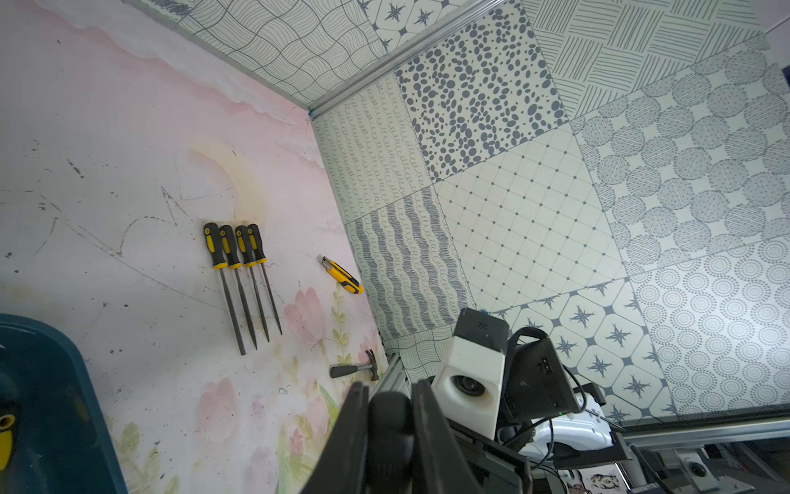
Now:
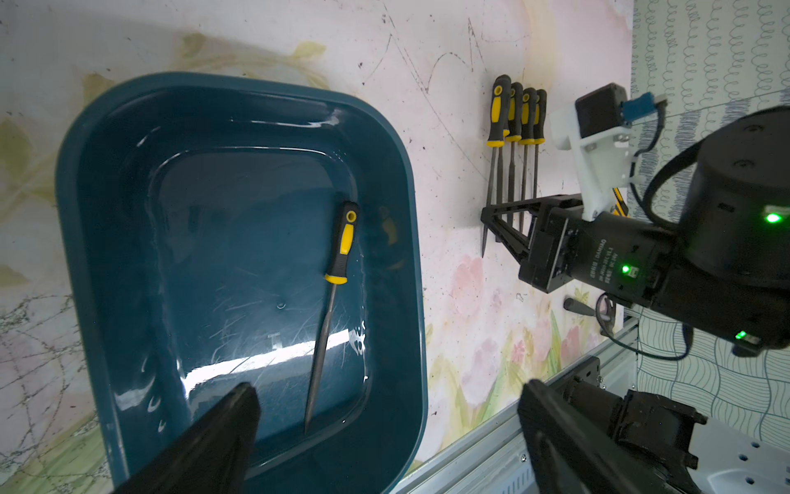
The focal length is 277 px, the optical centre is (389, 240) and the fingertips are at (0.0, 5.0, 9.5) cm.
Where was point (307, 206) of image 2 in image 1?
out of view
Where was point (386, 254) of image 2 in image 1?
[75, 438]
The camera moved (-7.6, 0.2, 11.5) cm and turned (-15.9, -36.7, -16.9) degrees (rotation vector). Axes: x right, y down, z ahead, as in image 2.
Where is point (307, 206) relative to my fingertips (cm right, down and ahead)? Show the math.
Match in image 1: out of view, so can't triangulate
Depth by eye: about 21.3 cm
Right of the camera = (x - centre x) * depth / focal length = (307 - 389) * 21.3 / 277 = -6.3 cm
Down from the camera = (y - centre y) * depth / focal length = (206 - 240) * 21.3 / 277 = -2.6 cm
Offset = (right, down, depth) - fingertips = (-6.3, -2.6, 21.3) - (0.0, 5.0, 9.5) = (-6.3, -7.6, 11.8) cm
If I closed now, would that point be between the fingertips? no
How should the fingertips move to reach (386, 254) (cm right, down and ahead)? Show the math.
Match in image 1: (75, 438)
Lens distortion: small
Corrected for the turn = (75, 438) rotated by (15.9, 36.7, 16.9) degrees = (325, 257)
Shift in x = 325 - 386 = -61 px
Pixels from centre = 325 - 389 = -64 px
Depth = (focal length * move right - pixels from centre * move ahead) / shift = (277 * (-7.6) - (-64) * 11.5) / (-61) = (-2105.2 - (-736)) / (-61) = -1369.2 / (-61) = 22.4 cm
Right of the camera = (x - centre x) * depth / focal length = (386 - 389) * 22.4 / 277 = -0.2 cm
Down from the camera = (y - centre y) * depth / focal length = (254 - 240) * 22.4 / 277 = 1.1 cm
Offset = (right, down, depth) - fingertips = (-0.2, 1.1, 22.4) - (0.0, 5.0, 9.5) = (-0.2, -3.9, 12.9) cm
If I closed now, would that point be between the fingertips? no
